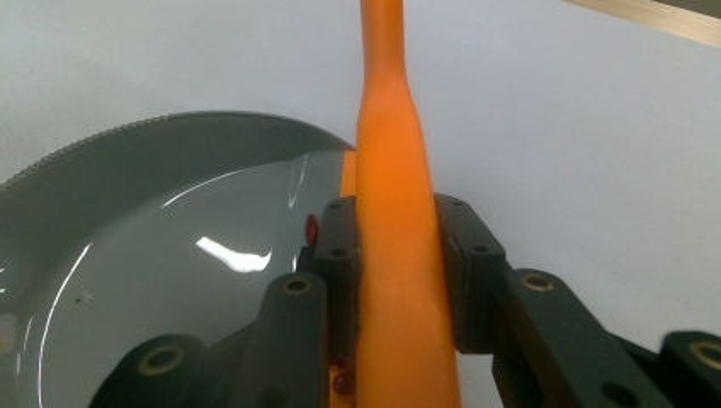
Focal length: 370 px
closer one? point x=327, y=233 / point x=475, y=379
Answer:
point x=327, y=233
Which one is less deep in the scene, point x=77, y=50 or point x=252, y=249?
Answer:
point x=252, y=249
Which is further into the scene, point x=179, y=260 or point x=407, y=330?
Answer:
point x=179, y=260
Give me the range from the camera to point x=106, y=167.
Answer:
0.170 m
How far apart, point to point, are point x=179, y=260 and point x=475, y=379?
Answer:
0.133 m
